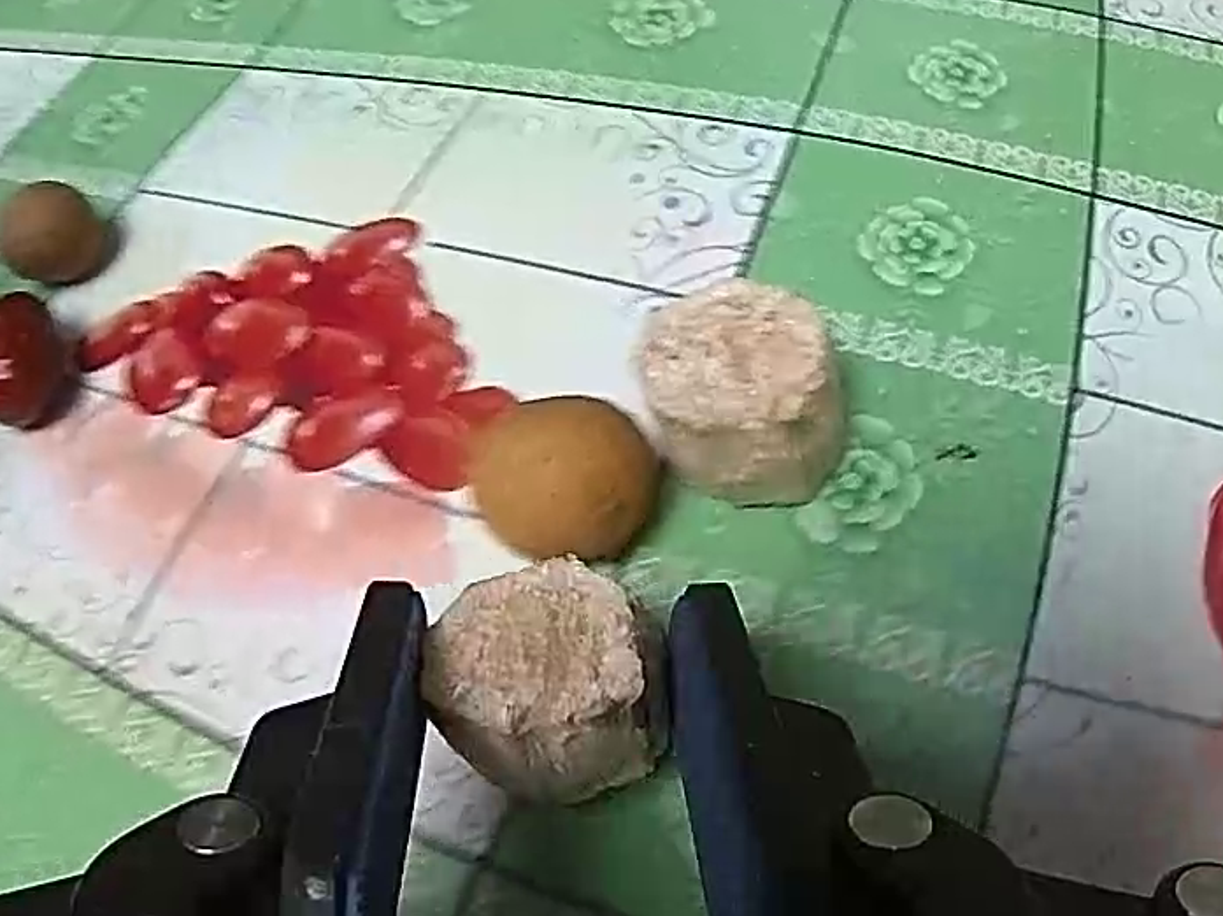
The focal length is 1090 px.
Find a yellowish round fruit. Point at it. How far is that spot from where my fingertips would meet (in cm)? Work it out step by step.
Where the fingertips would meet: at (536, 645), depth ≈ 12.9 cm
Yellowish round fruit: at (565, 478), depth ≈ 14.0 cm
Forward = object depth − fingertip depth = 14.0 − 12.9 = 1.1 cm
Right of the fingertips ≈ 0.4 cm
Down from the fingertips ≈ -1.9 cm
Straight-line distance = √(forward² + right² + down²) = √(1.1² + 0.4² + (-1.9)²) = 2.2 cm
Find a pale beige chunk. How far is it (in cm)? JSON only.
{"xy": [548, 679], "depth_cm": 11.0}
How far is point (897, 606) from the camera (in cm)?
13.8
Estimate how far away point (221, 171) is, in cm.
22.9
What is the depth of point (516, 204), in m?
0.202
